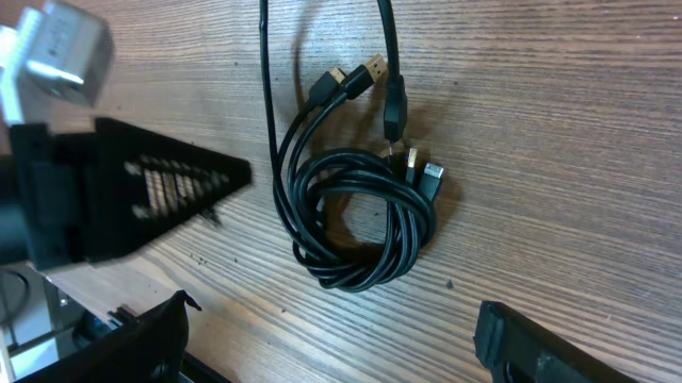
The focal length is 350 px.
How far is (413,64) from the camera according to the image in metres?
0.213

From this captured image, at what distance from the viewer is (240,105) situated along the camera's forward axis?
29.9 cm

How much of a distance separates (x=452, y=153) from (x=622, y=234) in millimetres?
95

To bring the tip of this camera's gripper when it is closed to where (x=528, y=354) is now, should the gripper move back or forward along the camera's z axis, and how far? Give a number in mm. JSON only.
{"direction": "back", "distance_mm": 22}

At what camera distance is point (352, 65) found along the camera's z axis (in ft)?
0.772

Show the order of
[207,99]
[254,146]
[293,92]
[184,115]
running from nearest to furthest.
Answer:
1. [293,92]
2. [254,146]
3. [207,99]
4. [184,115]

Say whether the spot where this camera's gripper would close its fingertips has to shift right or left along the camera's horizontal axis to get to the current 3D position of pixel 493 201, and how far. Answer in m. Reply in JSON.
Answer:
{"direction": "right", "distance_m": 0.093}

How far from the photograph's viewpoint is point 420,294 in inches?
9.54

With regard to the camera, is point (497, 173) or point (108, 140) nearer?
point (108, 140)

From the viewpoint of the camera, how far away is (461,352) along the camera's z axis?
23.5 cm

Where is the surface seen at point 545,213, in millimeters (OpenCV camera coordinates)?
(115, 13, 191)

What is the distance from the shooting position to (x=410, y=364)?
0.259 meters

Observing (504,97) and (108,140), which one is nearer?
(108,140)

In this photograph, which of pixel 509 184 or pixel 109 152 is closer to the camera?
pixel 109 152

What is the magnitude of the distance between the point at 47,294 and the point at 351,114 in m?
2.491

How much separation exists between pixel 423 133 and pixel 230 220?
0.685ft

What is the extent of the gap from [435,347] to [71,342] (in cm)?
253.5

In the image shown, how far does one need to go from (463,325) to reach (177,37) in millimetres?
347

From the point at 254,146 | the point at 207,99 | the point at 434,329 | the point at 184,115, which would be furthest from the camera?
the point at 184,115

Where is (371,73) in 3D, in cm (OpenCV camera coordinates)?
(2.2, -7.5, 22.0)

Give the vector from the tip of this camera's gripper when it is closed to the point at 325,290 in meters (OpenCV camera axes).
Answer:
(-0.010, 0.049, 0.195)

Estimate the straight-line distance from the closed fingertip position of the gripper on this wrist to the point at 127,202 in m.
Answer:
0.117

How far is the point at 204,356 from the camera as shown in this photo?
1.371 ft

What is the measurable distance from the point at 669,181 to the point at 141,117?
1.458 ft

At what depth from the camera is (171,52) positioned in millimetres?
335

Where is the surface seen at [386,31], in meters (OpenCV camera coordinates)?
(0.030, -0.099, 0.213)

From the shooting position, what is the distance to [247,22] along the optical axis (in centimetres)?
27.6
